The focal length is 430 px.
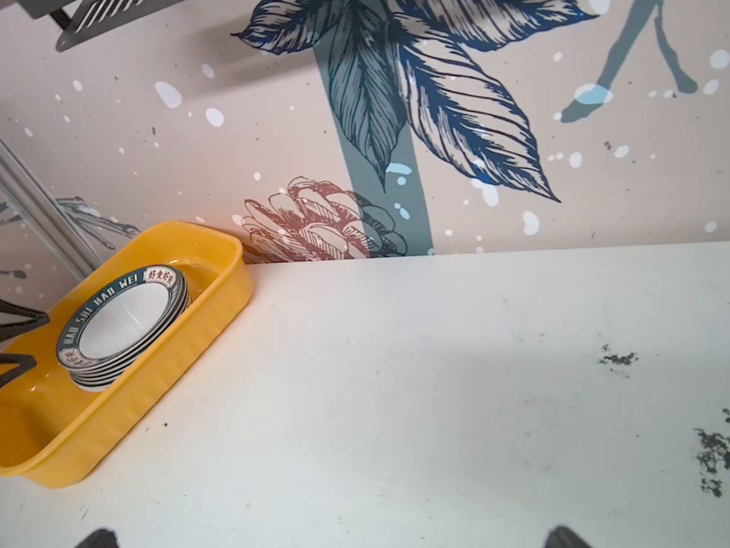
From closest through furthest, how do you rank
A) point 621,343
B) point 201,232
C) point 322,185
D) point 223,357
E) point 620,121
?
point 621,343, point 620,121, point 223,357, point 322,185, point 201,232

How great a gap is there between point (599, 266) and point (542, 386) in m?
0.153

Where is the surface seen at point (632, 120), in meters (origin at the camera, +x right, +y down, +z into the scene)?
(0.241, -0.129, 0.420)

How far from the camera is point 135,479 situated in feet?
1.359

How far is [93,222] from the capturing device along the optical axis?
2.309 feet

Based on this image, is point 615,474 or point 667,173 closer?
point 615,474

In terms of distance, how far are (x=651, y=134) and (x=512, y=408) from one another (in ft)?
0.884

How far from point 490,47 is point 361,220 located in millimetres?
229

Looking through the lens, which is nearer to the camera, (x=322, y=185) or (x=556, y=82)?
(x=556, y=82)

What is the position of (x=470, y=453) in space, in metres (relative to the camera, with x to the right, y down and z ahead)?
(0.086, 0.141, 0.354)

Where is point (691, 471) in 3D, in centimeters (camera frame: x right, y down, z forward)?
(22.6, 13.1, 30.8)

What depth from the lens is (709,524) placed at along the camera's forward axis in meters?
0.284

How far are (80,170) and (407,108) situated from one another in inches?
20.09

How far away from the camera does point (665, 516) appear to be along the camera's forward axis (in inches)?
11.52

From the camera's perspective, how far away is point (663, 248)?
457mm

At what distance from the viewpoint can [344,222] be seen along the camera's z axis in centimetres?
57.0

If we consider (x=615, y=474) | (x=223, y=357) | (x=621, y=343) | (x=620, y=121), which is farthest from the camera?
(x=223, y=357)

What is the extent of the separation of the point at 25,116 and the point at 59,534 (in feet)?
1.745

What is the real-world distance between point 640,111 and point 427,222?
224 millimetres

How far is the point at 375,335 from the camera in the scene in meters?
0.472

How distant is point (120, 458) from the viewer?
43.8 cm

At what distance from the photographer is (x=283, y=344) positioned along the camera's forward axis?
1.630 feet

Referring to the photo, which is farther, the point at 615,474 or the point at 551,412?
the point at 551,412
